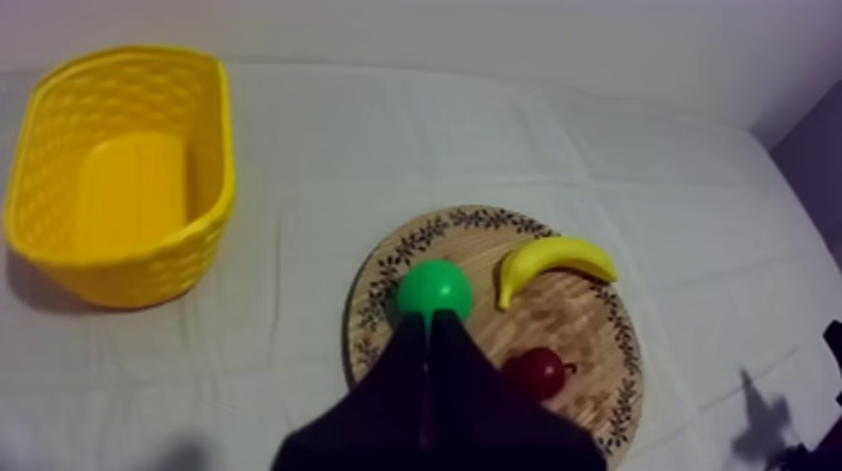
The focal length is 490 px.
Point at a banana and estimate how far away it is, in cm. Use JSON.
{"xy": [553, 261], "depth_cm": 51.0}
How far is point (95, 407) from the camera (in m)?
0.311
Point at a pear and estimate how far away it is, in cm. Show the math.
Position in the image: (434, 289)
Endpoints: (397, 303), (469, 283)
Apparent span = sqrt((469 - 397)^2 + (303 - 283)^2) = 75 px
Actual span: about 6.7 cm
Depth = focal length * actual span / apparent span = 490 * 6.7 / 75 = 43.8 cm
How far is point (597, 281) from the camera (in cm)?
54.8
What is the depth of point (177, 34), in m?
0.523
